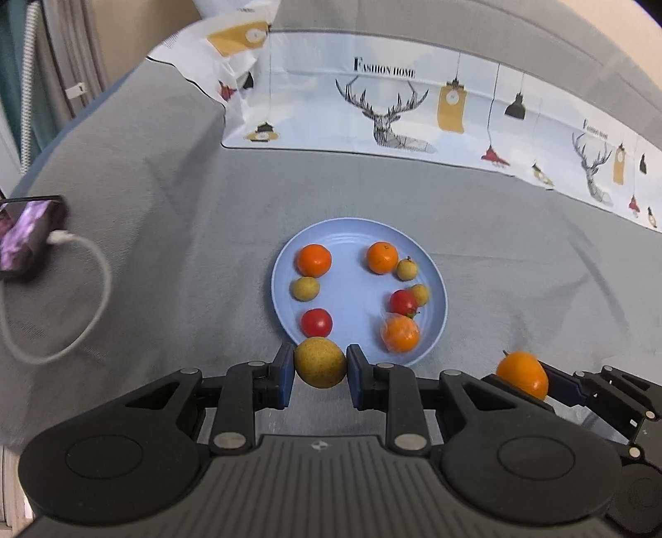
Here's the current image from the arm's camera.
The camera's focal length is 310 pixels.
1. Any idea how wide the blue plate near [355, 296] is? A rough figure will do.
~199 mm
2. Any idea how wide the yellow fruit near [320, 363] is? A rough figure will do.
~24 mm
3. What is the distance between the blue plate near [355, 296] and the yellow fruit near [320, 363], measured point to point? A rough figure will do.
~221 mm
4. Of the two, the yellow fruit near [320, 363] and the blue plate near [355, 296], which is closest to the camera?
the yellow fruit
